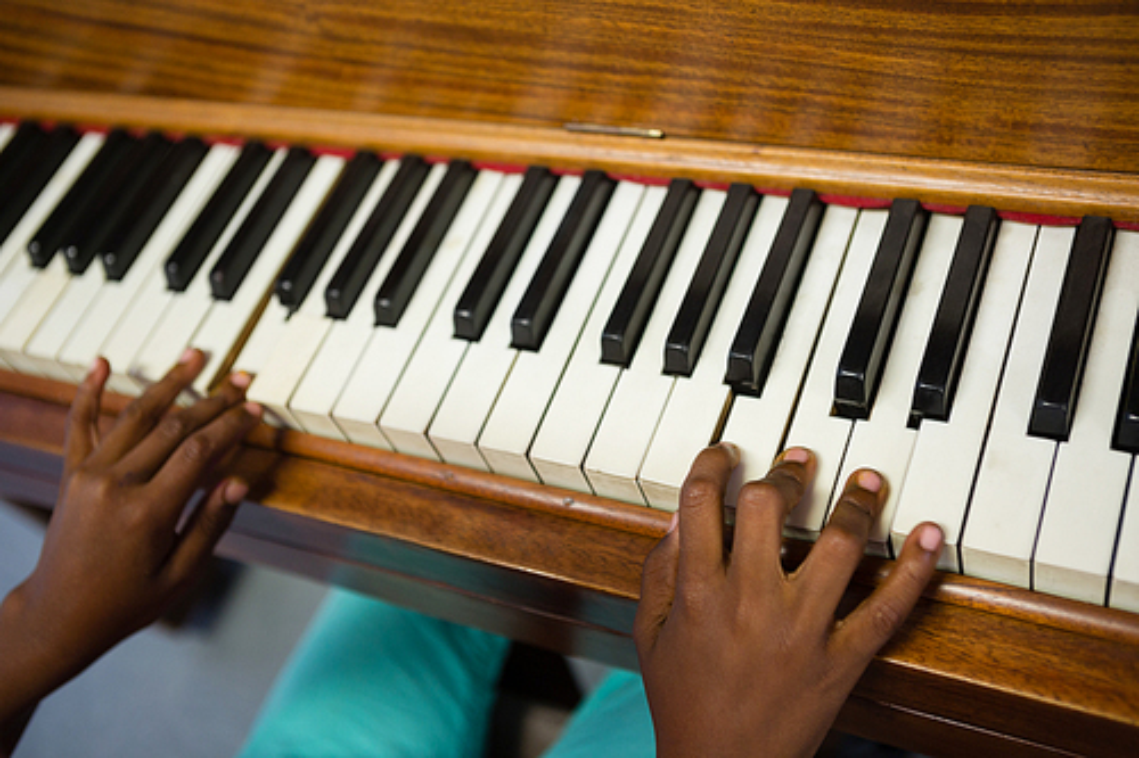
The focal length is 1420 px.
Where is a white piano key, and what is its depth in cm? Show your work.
Position in the image: (1012, 442)
Edge pixels: (994, 579), (1053, 228)
Span in pixels = sqrt((1053 - 994)^2 + (579 - 228)^2) = 356 px
Physical span: about 13.0 cm
Distance = focal length * physical span / span in pixels = 1420 * 13.0 / 356 = 51.9 cm
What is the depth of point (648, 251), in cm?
62.5
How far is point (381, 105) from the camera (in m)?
0.715
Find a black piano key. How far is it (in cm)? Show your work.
Position in the image: (878, 310)
Edge pixels: (846, 415), (912, 201)
Span in pixels = sqrt((912 - 846)^2 + (415 - 201)^2) = 224 px
Physical span: about 8.9 cm
Distance = focal length * physical span / span in pixels = 1420 * 8.9 / 224 = 56.4 cm
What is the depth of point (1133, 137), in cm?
54.3
